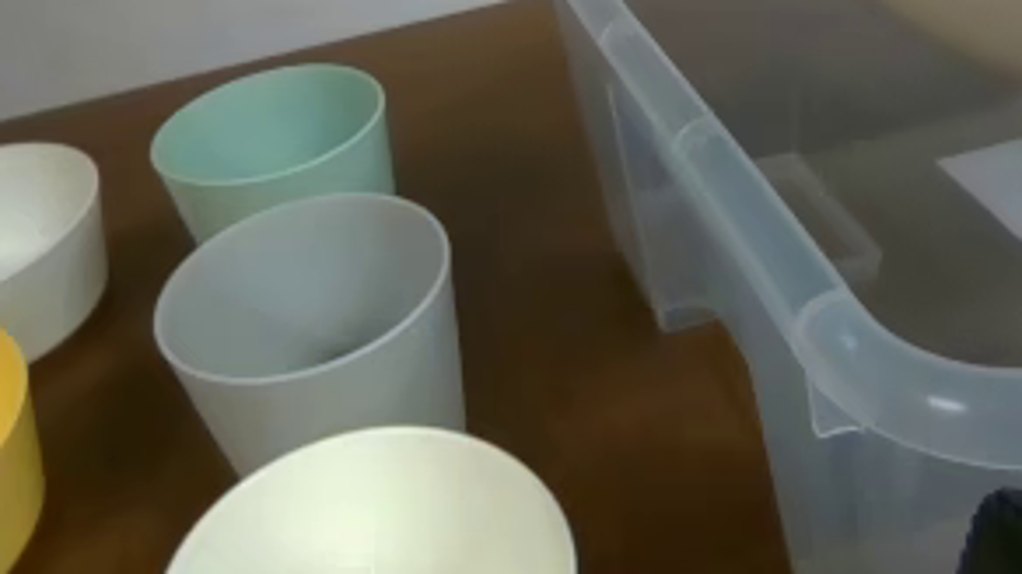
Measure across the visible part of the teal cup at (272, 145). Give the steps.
True span ≈ 7.5 cm
Endpoints: (164, 175), (383, 115)
Apparent span = √((383 − 164)² + (175 − 115)²) = 227 px
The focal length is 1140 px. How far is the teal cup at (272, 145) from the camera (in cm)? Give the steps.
Depth = focal length × true span ÷ apparent span = 1140 × 7.5 ÷ 227 = 37.7 cm
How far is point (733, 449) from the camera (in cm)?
32.1
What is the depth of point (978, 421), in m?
0.139
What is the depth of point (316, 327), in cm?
33.4
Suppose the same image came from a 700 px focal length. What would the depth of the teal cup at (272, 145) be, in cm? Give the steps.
Depth = focal length × true span ÷ apparent span = 700 × 7.5 ÷ 227 = 23.1 cm
